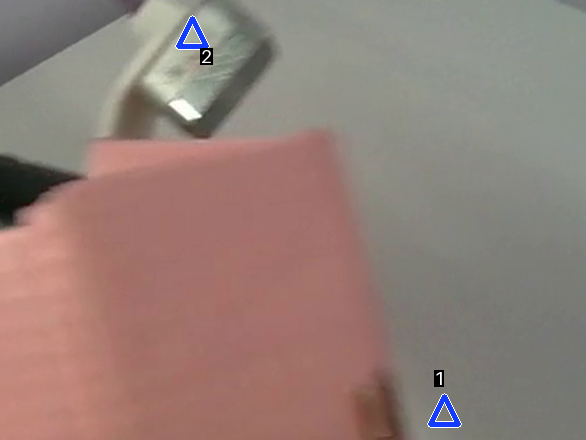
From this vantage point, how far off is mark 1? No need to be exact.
366 mm.
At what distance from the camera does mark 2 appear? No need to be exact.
226 mm.
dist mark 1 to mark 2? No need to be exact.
241 mm.
